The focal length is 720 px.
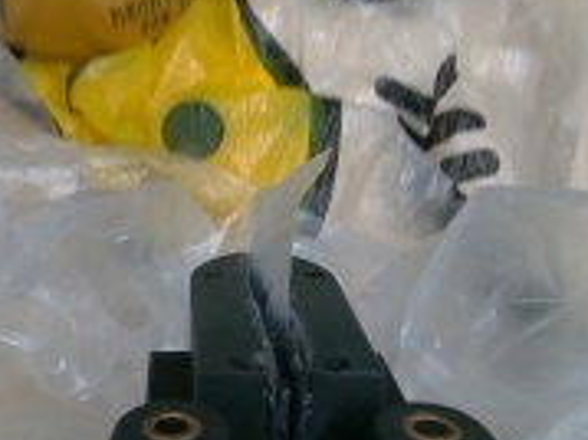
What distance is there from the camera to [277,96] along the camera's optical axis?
152mm

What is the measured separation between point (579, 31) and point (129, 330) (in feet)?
0.434

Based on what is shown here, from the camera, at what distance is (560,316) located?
4.47 inches

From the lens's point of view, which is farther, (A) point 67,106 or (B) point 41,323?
(A) point 67,106

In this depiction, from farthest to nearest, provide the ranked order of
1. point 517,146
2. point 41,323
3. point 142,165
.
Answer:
1. point 517,146
2. point 142,165
3. point 41,323

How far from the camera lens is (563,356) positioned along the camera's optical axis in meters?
0.110

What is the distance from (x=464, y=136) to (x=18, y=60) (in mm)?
97

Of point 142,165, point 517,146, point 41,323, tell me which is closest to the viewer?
point 41,323

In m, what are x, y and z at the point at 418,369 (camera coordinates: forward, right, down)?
(0.108, 0.018, 0.022)

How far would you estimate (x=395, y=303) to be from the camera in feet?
0.366

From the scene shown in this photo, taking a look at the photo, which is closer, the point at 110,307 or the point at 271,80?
the point at 110,307

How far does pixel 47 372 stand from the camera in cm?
10.2

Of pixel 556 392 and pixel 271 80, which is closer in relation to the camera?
pixel 556 392

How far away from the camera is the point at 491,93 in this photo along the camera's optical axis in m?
0.168

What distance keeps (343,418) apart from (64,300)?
0.052 meters

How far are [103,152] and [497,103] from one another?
0.291 feet

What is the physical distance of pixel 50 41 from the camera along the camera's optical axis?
14.6cm

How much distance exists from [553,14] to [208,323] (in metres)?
0.135

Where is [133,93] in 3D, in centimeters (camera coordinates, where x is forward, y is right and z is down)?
(14.7, -3.4, -2.6)

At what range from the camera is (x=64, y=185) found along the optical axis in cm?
11.8

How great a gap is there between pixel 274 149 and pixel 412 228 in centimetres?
3.1

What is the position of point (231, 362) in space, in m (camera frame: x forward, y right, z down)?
(0.077, -0.007, 0.016)

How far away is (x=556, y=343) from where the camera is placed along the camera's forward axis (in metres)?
0.111
